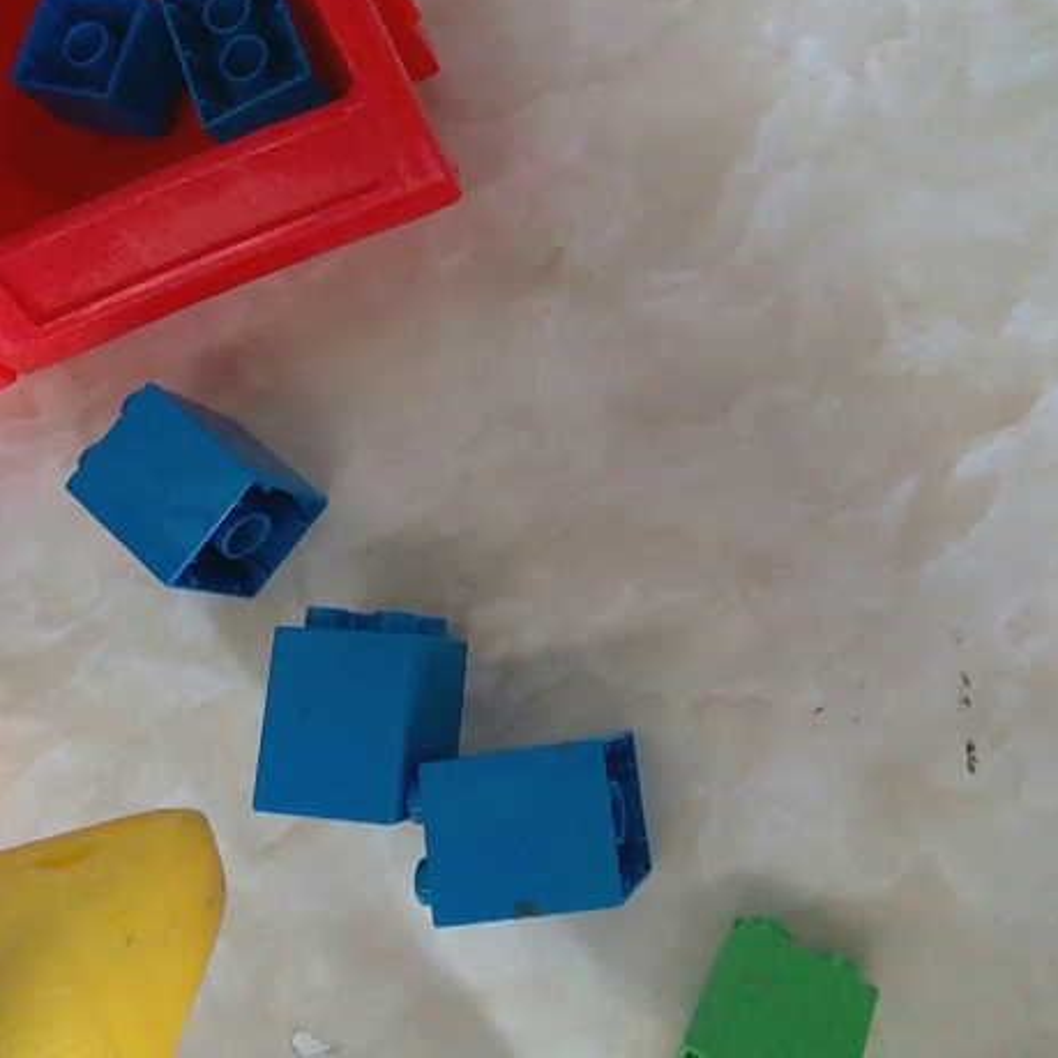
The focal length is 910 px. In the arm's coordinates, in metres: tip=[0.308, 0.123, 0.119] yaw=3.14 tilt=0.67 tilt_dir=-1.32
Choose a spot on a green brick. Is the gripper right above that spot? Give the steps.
Green brick: pixel (782, 1001)
Where the gripper would land: (762, 770)
Gap right in the image ≈ 0.004 m
Gap up in the image ≈ -0.041 m
Image right, in the arm's axes = (cos(yaw), sin(yaw)) = (cos(3.14), sin(3.14)) = (-1.000, 0.002)
Image up, in the arm's axes = (-sin(yaw), cos(yaw)) = (-0.002, -1.000)
Move = gap right × image right + gap up × image up = 0.004 × (-1.000, 0.002) + (-0.041) × (-0.002, -1.000) = (-0.004, 0.041) m
Target = tip + move = (0.308, 0.123) + (-0.004, 0.041) = (0.304, 0.164) m
Length of the move = √((-0.004)² + 0.041²) = 0.041 m
Lined up (within 0.02 m)? 0.041 ≥ 0.02, so no
